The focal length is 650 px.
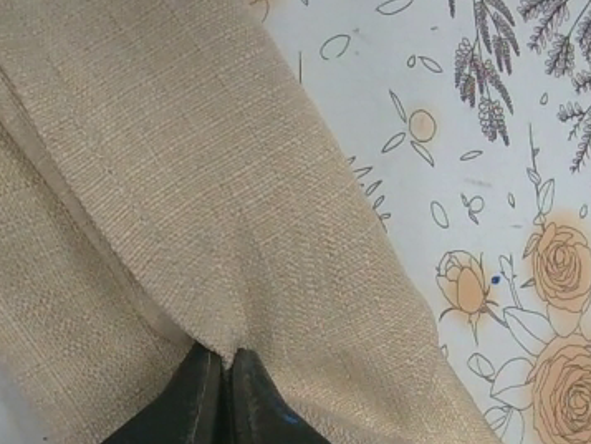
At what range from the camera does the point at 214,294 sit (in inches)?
5.27

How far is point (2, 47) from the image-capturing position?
124mm

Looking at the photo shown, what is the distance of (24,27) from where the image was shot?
0.127 metres

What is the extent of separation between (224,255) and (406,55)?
9.0cm

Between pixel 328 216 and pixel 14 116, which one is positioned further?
pixel 328 216

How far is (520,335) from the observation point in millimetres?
197

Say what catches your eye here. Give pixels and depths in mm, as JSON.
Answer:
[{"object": "napkin", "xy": [98, 130], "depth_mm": 129}]

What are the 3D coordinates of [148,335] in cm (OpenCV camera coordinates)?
(-3.1, 2.4, 13.5)

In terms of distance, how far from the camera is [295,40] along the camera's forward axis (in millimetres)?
176

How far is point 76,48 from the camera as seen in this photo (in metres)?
0.131

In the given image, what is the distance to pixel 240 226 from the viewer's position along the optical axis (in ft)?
0.453

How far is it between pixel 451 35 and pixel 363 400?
0.112 m

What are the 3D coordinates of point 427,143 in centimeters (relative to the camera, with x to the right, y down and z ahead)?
(3.7, -2.2, 19.2)

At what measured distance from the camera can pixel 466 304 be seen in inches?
7.47

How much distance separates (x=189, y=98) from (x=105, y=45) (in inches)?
0.79

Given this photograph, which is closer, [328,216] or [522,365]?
[328,216]

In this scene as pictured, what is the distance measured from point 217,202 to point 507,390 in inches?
4.33

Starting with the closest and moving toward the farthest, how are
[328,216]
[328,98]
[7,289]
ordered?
[7,289], [328,216], [328,98]
